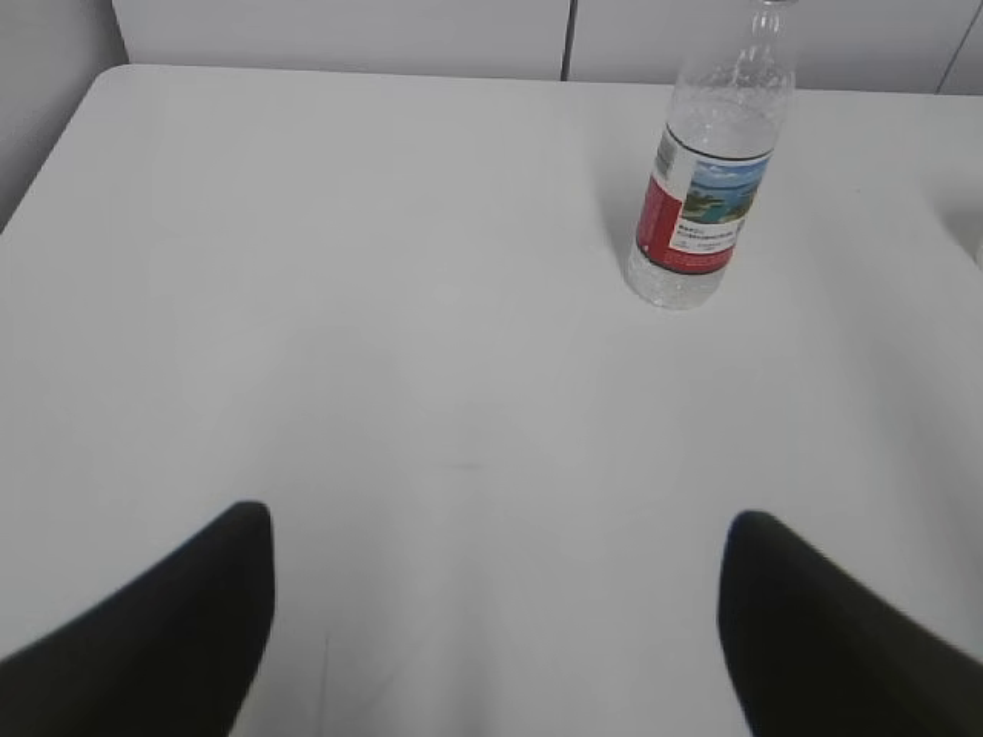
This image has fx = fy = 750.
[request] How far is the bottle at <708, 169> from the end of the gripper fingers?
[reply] I'd put it at 342 millimeters.
